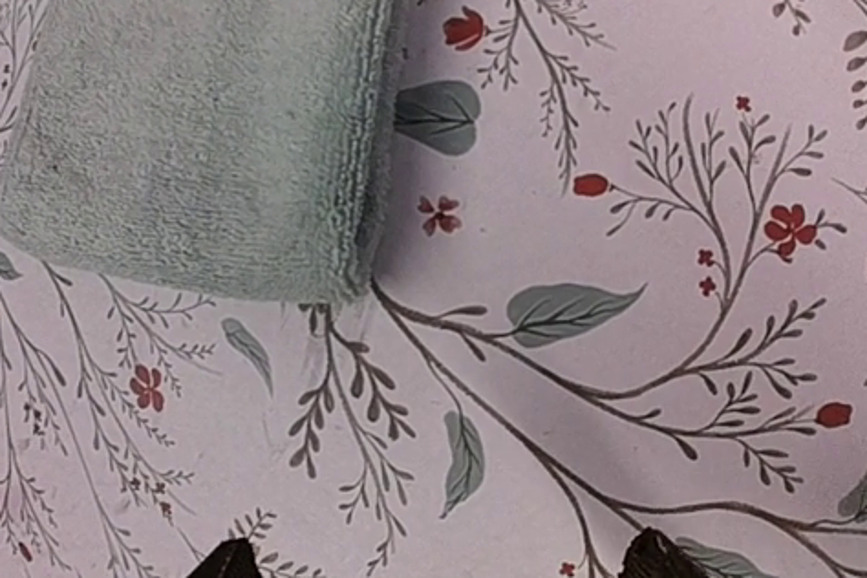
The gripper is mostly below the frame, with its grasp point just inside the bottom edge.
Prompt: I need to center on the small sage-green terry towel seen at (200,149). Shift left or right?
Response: left

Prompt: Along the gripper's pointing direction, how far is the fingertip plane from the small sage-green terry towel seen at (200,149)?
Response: 9.7 cm

